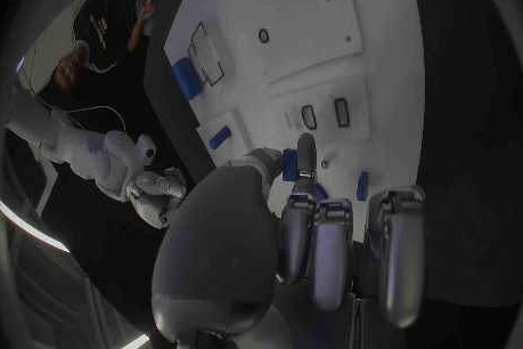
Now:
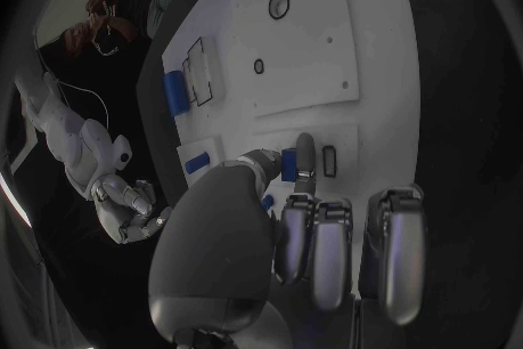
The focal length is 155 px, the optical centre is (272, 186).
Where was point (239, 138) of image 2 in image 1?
[256, 106]
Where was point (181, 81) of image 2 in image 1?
[189, 67]
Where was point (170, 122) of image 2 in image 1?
[186, 107]
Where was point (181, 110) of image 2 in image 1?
[195, 93]
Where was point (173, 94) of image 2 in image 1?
[185, 81]
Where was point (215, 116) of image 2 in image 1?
[229, 91]
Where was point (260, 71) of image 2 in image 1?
[265, 40]
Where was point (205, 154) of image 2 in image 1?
[225, 128]
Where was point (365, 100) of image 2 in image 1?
[369, 51]
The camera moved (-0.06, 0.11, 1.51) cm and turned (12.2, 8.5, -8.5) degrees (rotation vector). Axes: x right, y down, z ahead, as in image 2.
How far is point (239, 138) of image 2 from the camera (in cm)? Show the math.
In image 1: (256, 106)
Lens distortion: too large to triangulate
Depth ≈ 19.5 cm
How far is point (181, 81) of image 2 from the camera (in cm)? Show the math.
In image 1: (189, 67)
Lens distortion: too large to triangulate
Depth ≈ 20.7 cm
